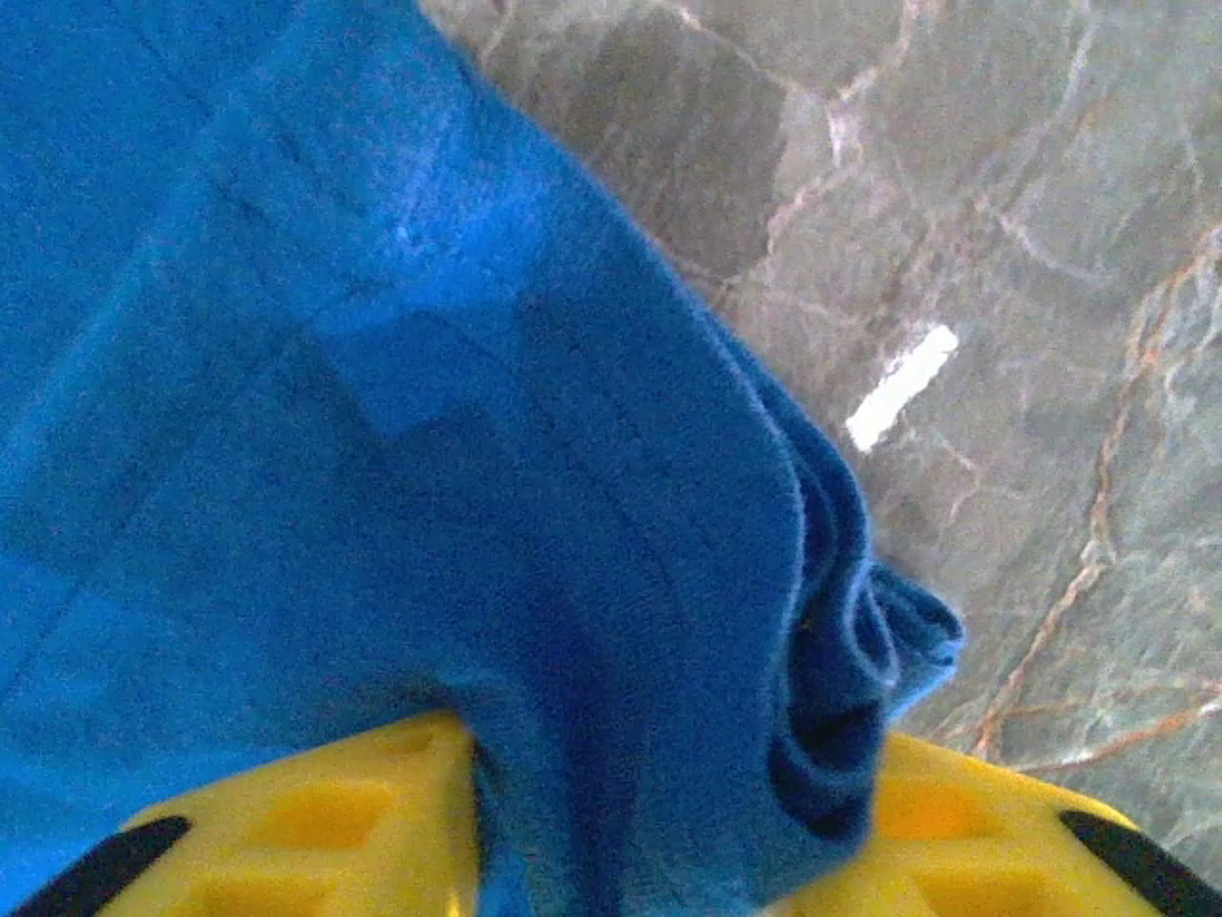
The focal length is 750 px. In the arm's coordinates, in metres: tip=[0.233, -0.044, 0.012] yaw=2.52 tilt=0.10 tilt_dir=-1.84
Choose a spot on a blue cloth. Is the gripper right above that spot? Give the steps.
Blue cloth: at (379, 438)
Spot straight below the gripper: (621, 733)
Gap right in the picture ≈ -0.024 m
Gap up in the picture ≈ 0.041 m
Picture right, in the arm's axes = (cos(yaw), sin(yaw)) = (cos(2.52), sin(2.52)) = (-0.813, 0.582)
Picture up, in the arm's axes = (-sin(yaw), cos(yaw)) = (-0.582, -0.813)
Move = gap right × picture right + gap up × picture up = -0.024 × (-0.813, 0.582) + 0.041 × (-0.582, -0.813) = (-0.004, -0.047) m
New position = tip + move = (0.233, -0.044) + (-0.004, -0.047) = (0.229, -0.091) m
Distance to move = √((-0.004)² + (-0.047)²) = 0.047 m
Lined up (within 0.02 m)? 0.047 ≥ 0.02, so no
